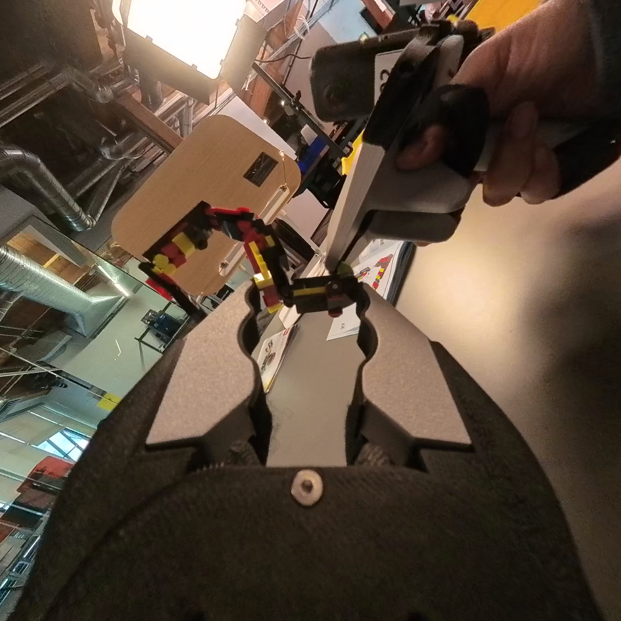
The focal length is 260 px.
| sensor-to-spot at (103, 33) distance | 2354 mm |
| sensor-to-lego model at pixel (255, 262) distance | 136 mm |
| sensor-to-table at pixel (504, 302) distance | 164 mm |
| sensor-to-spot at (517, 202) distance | 209 mm |
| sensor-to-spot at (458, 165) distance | 132 mm |
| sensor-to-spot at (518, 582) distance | 40 mm |
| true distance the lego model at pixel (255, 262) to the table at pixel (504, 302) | 155 mm |
